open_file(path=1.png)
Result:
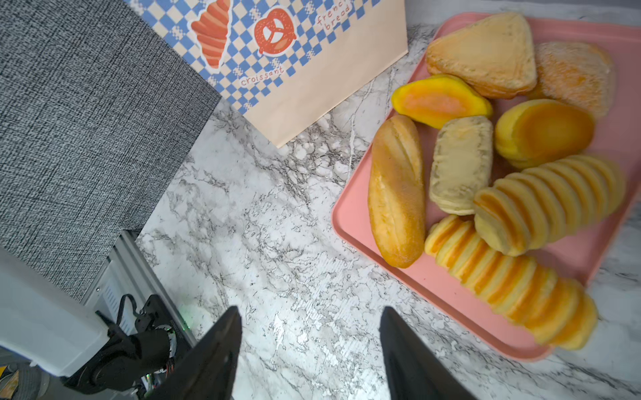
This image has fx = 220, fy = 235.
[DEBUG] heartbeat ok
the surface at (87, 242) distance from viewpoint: 53.0 centimetres.
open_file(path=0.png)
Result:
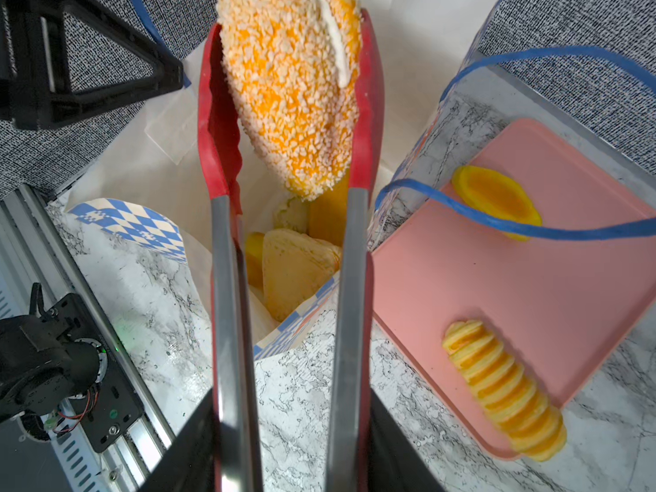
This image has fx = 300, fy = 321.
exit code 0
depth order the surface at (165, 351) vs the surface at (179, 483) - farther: The surface at (165, 351).
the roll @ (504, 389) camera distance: 35.9 centimetres.
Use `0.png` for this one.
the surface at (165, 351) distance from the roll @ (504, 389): 41.9 centimetres.
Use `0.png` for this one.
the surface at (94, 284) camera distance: 40.8 centimetres.
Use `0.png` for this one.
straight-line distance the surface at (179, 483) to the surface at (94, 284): 47.5 centimetres.
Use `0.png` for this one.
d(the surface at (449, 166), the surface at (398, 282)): 19.2 centimetres.
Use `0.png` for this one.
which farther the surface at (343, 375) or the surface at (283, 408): The surface at (283, 408).
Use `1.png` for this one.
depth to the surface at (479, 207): 21.5 centimetres.
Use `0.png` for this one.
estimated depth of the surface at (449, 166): 47.8 centimetres.
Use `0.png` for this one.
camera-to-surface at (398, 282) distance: 42.5 centimetres.
